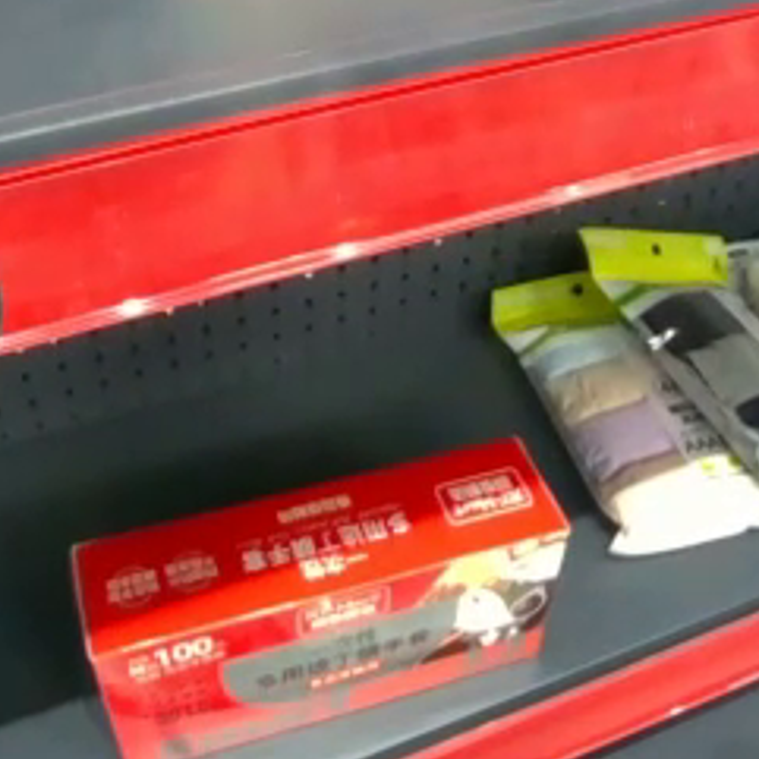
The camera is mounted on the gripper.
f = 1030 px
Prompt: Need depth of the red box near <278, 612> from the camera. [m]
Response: 0.494 m

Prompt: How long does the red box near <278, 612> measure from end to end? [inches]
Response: 9.5 in

